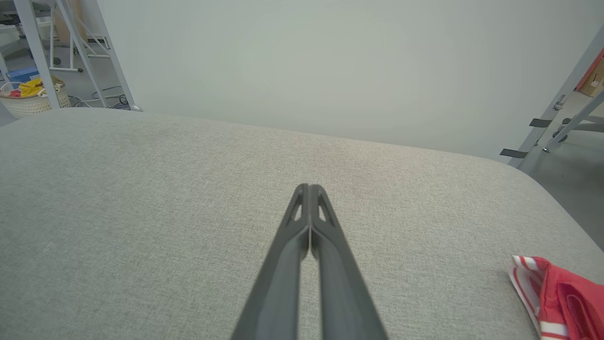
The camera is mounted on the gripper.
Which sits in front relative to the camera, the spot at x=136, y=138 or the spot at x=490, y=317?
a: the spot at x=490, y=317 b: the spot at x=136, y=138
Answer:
a: the spot at x=490, y=317
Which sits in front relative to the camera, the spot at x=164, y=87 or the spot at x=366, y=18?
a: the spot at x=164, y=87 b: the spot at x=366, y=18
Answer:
b: the spot at x=366, y=18
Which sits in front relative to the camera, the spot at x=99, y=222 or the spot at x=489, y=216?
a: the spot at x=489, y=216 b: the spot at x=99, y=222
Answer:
b: the spot at x=99, y=222
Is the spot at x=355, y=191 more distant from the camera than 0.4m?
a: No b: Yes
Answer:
a: No
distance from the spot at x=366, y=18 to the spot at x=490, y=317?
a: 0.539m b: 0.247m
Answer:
a: 0.539m
